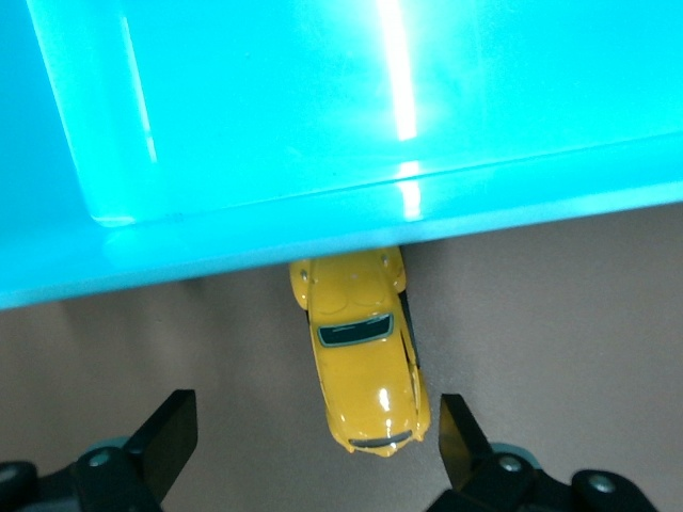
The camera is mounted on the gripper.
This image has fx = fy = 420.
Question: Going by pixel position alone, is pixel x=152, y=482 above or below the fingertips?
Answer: below

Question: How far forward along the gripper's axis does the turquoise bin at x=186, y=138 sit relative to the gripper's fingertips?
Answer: roughly 3 centimeters

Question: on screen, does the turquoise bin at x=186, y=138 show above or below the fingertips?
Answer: above

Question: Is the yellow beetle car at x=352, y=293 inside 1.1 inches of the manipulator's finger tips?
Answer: no

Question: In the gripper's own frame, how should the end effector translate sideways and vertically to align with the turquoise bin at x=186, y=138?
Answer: left 6 centimeters; up 11 centimeters

